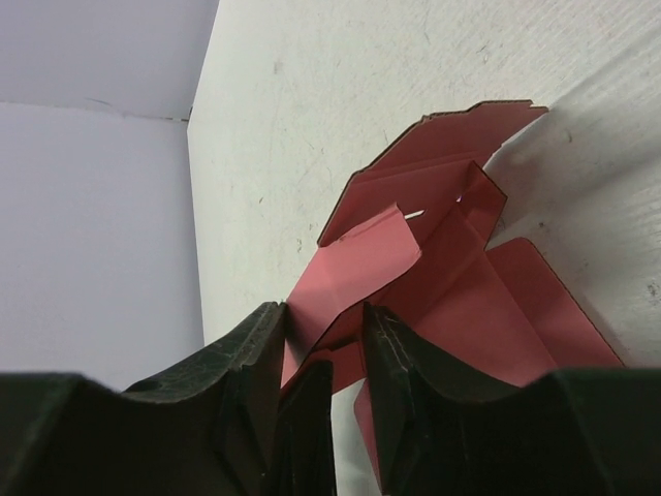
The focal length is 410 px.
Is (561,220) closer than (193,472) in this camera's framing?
No

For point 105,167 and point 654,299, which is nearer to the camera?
point 654,299

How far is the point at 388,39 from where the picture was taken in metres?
0.220

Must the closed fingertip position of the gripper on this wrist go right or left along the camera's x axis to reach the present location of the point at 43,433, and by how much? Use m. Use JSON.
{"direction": "left", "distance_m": 0.018}

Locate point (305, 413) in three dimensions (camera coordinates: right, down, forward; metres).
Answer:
(-0.011, 0.081, 0.196)

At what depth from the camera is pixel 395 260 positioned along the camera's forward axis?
4.76 inches

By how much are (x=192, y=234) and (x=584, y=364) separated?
78.4 centimetres

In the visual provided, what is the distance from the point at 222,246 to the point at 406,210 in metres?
0.473

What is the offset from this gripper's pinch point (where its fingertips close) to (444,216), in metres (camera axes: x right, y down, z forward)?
(0.051, -0.031, 0.019)

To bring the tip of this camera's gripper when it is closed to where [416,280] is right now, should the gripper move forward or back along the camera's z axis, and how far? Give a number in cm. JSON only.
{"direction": "forward", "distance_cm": 3.0}

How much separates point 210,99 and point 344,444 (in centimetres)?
56.8

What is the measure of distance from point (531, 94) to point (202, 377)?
0.463 ft

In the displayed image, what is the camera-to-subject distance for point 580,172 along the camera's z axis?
0.420 feet

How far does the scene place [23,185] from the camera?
715mm

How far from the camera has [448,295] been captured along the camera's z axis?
17.5 centimetres

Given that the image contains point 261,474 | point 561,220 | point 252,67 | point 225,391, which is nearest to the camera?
point 225,391

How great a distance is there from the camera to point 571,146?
131 mm

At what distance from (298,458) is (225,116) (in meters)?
0.476

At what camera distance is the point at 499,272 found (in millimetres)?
155

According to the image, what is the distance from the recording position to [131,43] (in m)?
0.677

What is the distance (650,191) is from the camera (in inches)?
4.37

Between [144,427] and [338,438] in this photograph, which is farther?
[338,438]

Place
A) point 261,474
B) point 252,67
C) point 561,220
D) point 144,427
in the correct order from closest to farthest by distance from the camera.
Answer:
1. point 144,427
2. point 261,474
3. point 561,220
4. point 252,67

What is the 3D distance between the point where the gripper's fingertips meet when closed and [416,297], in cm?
5.3

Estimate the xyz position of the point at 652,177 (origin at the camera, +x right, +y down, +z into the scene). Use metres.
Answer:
(0.089, -0.019, 0.110)

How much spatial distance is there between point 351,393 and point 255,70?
0.345 metres

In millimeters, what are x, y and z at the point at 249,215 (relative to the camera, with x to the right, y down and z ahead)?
(-89, -35, 461)
